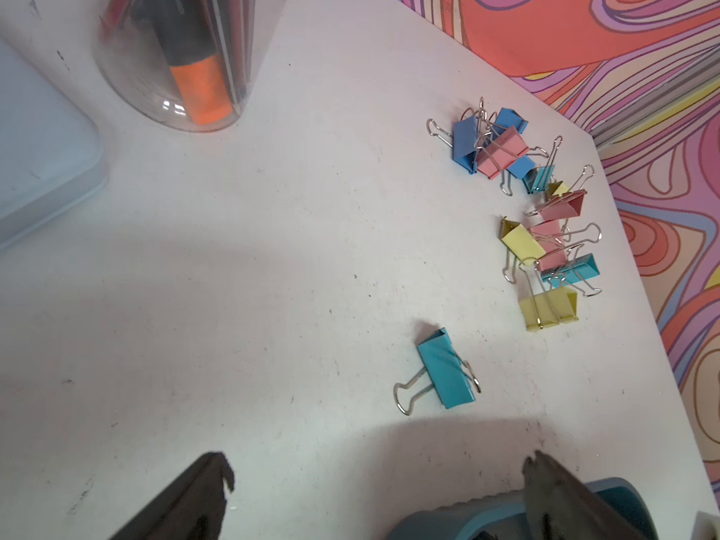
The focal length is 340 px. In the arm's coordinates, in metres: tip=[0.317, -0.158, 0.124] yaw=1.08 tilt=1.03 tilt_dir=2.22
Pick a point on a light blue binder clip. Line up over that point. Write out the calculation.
Light blue binder clip: at (447, 367)
Where the gripper would land: (250, 460)
Gap right in the picture: about 0.133 m
Gap up in the picture: about 0.057 m
Picture right, in the arm's axes = (cos(yaw), sin(yaw)) = (cos(1.08), sin(1.08)) = (0.471, 0.882)
Picture up, in the arm's axes = (-sin(yaw), cos(yaw)) = (-0.882, 0.471)
Move = gap right * picture right + gap up * picture up = 0.133 * (0.471, 0.882) + 0.057 * (-0.882, 0.471) = (0.012, 0.144) m
New position = tip + move = (0.317, -0.158) + (0.012, 0.144) = (0.329, -0.014) m
Distance to move = sqrt(0.012^2 + 0.144^2) = 0.144 m
Lined up before the move (within 0.02 m)? 0.144 >= 0.02, so no
